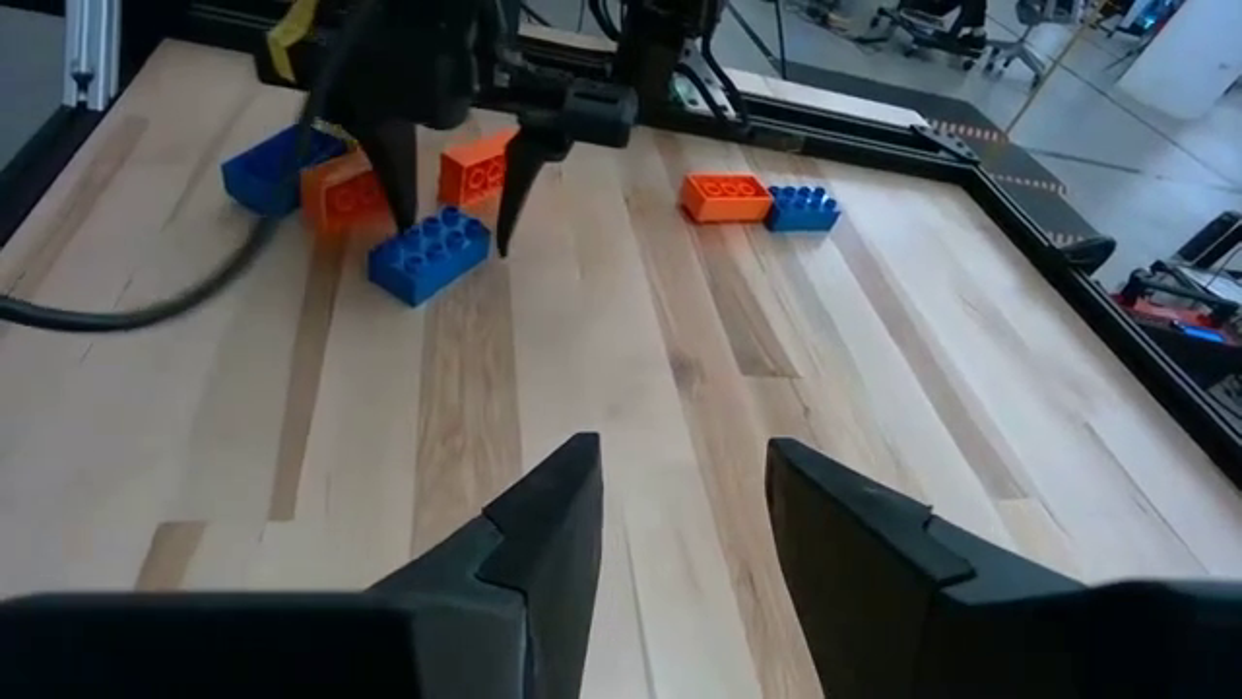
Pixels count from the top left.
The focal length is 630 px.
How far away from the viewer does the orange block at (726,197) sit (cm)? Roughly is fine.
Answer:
around 47cm
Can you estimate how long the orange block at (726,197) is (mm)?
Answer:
around 70mm
